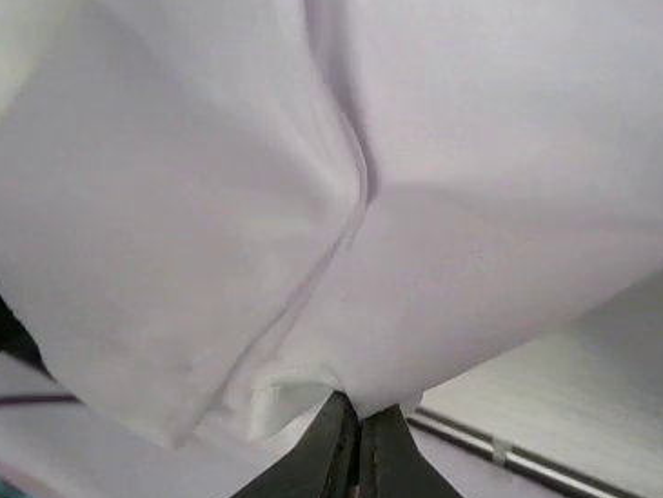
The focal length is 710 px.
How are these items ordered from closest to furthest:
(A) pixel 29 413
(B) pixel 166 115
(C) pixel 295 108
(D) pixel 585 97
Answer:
(D) pixel 585 97
(C) pixel 295 108
(B) pixel 166 115
(A) pixel 29 413

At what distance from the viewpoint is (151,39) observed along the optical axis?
0.786 ft

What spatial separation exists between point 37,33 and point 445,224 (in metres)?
0.171

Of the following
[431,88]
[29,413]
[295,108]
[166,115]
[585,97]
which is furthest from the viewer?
[29,413]

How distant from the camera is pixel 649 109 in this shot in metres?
0.163

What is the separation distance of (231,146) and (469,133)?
7.9cm

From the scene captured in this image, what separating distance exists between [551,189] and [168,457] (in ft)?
1.111

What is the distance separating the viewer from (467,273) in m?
0.214

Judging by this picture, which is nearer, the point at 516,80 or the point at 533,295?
the point at 516,80

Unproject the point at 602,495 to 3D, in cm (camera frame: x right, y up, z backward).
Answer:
(9.7, -8.8, -24.0)

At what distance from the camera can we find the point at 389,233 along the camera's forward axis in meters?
0.222

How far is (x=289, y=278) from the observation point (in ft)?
0.762

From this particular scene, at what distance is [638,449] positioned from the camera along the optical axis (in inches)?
8.66

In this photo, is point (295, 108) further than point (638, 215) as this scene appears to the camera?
Yes

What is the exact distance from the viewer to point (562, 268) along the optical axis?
198mm

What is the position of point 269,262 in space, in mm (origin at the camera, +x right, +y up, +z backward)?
(-20, -5, -233)

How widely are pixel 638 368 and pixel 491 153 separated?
7.8 centimetres

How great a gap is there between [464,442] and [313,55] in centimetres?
15.2

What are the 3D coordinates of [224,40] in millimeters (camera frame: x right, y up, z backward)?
(-31, 61, -222)

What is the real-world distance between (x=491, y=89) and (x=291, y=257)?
84 mm

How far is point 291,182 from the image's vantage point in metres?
0.229

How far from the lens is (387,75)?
0.201 metres
